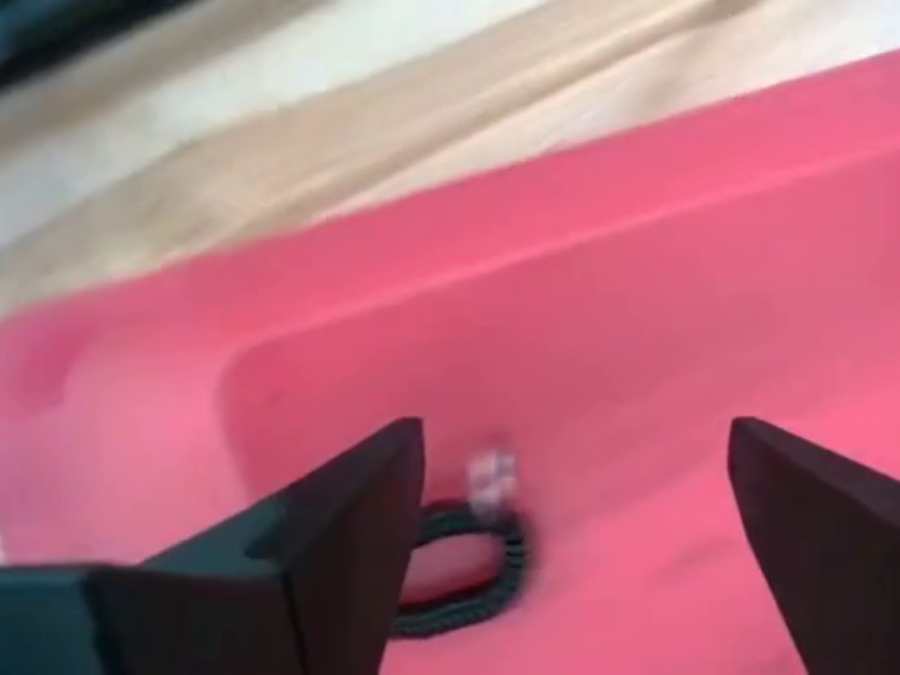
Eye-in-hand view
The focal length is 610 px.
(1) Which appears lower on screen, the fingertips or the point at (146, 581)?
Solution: the point at (146, 581)
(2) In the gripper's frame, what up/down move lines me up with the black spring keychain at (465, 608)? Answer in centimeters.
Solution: 6.8 cm down
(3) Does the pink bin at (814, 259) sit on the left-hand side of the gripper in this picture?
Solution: no
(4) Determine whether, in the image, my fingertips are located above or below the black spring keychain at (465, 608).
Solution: above
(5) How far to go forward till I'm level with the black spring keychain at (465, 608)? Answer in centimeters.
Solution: roughly 3.3 cm
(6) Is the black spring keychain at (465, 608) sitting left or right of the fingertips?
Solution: left
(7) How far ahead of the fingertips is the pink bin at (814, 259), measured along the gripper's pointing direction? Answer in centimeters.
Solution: roughly 7.3 cm
